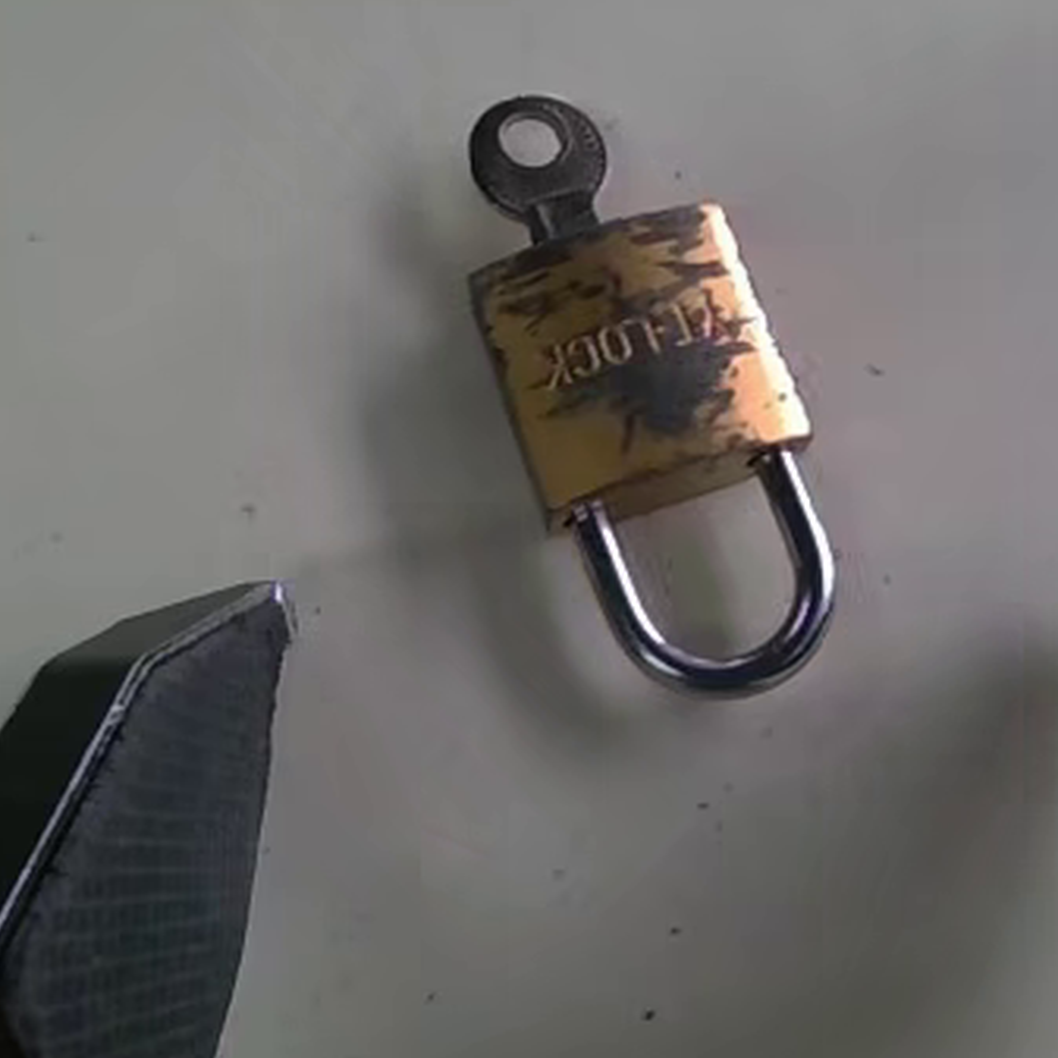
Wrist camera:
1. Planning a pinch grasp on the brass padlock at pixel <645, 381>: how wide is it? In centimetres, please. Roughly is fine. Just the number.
2
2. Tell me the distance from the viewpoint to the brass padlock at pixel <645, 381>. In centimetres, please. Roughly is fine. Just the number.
10
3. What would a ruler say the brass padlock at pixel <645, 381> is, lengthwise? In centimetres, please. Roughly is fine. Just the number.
6
